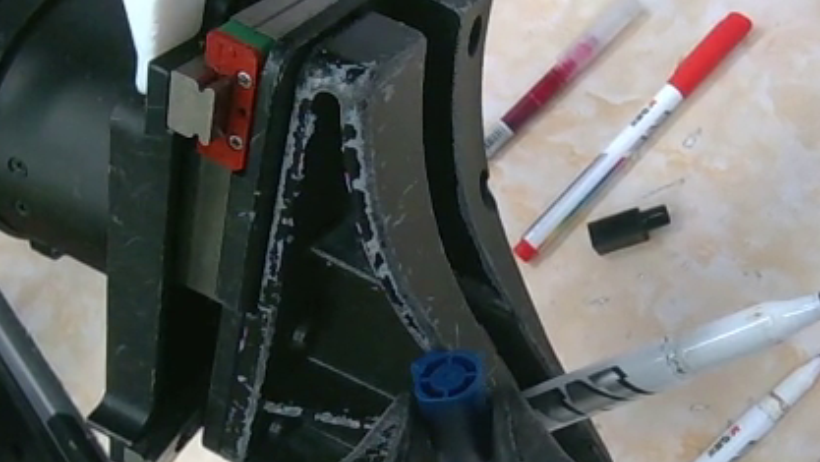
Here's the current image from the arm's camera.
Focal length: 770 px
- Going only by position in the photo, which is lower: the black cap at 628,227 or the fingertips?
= The fingertips
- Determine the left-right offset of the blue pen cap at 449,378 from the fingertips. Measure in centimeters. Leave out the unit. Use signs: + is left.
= 0.2
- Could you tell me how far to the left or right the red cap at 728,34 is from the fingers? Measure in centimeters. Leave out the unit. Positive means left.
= -11.1
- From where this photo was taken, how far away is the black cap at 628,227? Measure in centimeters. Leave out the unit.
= 32.3
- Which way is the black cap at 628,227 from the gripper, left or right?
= right
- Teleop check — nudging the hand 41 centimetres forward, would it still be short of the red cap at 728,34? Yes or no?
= No
